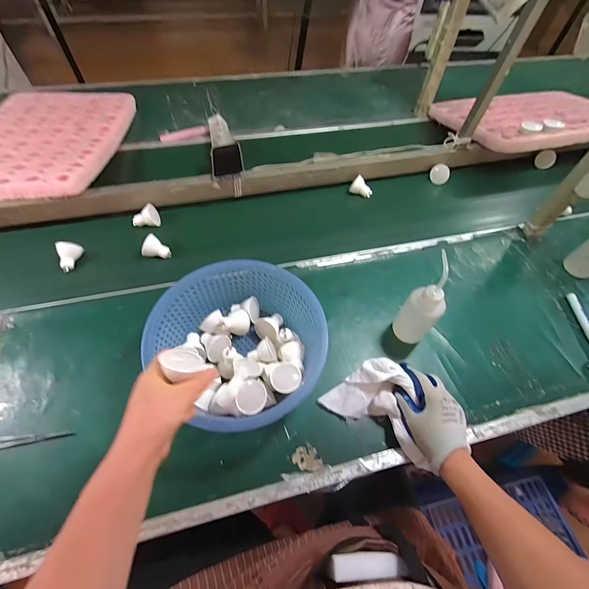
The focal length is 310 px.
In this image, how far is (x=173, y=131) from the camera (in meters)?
0.963

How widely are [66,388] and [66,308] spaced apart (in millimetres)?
167

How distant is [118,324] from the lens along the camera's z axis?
1.934 ft

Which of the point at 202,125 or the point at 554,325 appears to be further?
the point at 202,125

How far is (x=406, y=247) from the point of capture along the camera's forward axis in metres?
0.737

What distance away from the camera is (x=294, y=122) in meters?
1.012

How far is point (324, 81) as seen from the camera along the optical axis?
1153 mm

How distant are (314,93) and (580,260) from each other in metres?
0.941

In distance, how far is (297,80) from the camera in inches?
46.20

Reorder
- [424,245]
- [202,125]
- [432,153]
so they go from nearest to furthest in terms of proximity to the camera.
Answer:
1. [424,245]
2. [432,153]
3. [202,125]

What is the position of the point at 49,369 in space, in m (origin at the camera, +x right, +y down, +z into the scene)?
(-0.419, 0.128, 0.537)

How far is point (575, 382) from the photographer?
1.861ft

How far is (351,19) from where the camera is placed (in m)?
1.684

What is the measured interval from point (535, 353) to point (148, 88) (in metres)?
1.386

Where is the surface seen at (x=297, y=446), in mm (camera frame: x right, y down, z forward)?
(4, 238, 491)

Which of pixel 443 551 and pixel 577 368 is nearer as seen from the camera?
pixel 443 551

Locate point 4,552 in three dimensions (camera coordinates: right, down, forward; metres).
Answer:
(-0.375, 0.334, 0.405)

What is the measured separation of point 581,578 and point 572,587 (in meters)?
0.013

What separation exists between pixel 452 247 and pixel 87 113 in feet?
3.538

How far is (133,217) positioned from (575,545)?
1280 mm

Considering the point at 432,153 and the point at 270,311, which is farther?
the point at 432,153

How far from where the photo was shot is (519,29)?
0.644 metres

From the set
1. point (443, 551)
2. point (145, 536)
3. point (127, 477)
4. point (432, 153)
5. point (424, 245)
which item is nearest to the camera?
point (127, 477)
